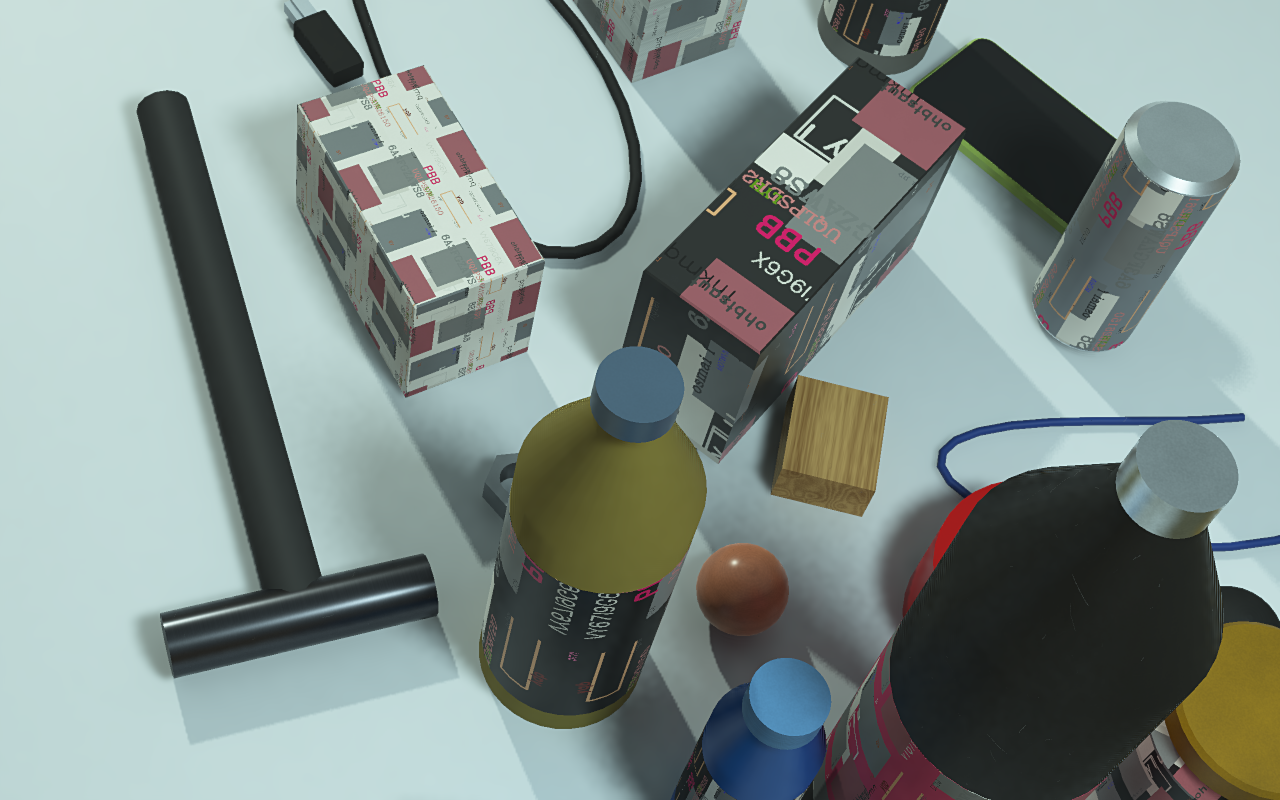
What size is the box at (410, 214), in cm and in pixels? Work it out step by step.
Physical size ≈ 14.0 cm
Edge pixels: (341, 91), (494, 363)
Size in the image = sqrt((494 - 341)^2 + (363 - 91)^2) = 312 px
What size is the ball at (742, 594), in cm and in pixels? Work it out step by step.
Physical size ≈ 3.9 cm
Edge pixels: (742, 543), (742, 635)
Size in the image = 635 - 543 = 92 px
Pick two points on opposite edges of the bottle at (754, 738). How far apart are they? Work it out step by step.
Physical size ≈ 4.4 cm
Edge pixels: (710, 717), (818, 769)
Size in the image = sqrt((818 - 710)^2 + (769 - 717)^2) = 120 px
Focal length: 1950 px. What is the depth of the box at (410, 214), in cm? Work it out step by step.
Distance from the camera = focal length * physical size / size in the image = 1950 * 14.0 / 312 = 87.5 cm
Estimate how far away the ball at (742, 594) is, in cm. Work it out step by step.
Distance from the camera = focal length * physical size / size in the image = 1950 * 3.9 / 92 = 82.7 cm
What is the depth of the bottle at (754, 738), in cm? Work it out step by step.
Distance from the camera = focal length * physical size / size in the image = 1950 * 4.4 / 120 = 71.5 cm
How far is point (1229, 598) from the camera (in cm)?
84.3
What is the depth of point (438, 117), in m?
0.88
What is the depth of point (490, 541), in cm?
85.2
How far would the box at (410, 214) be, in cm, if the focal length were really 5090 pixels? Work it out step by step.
Distance from the camera = focal length * physical size / size in the image = 5090 * 14.0 / 312 = 228.4 cm
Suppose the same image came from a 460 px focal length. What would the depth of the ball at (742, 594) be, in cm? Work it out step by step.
Distance from the camera = focal length * physical size / size in the image = 460 * 3.9 / 92 = 19.5 cm
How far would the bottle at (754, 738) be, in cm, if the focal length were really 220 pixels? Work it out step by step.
Distance from the camera = focal length * physical size / size in the image = 220 * 4.4 / 120 = 8.1 cm
